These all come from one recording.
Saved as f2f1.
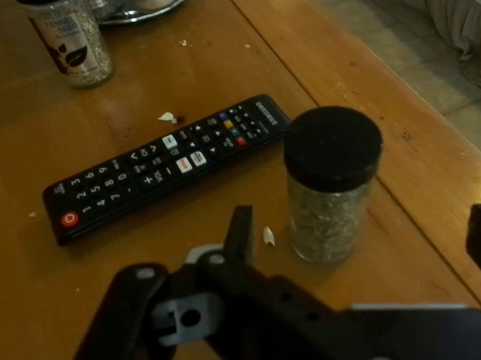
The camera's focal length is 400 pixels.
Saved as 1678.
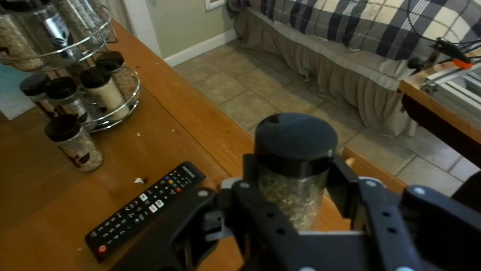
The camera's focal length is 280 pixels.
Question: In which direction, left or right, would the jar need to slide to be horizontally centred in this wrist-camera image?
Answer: Right

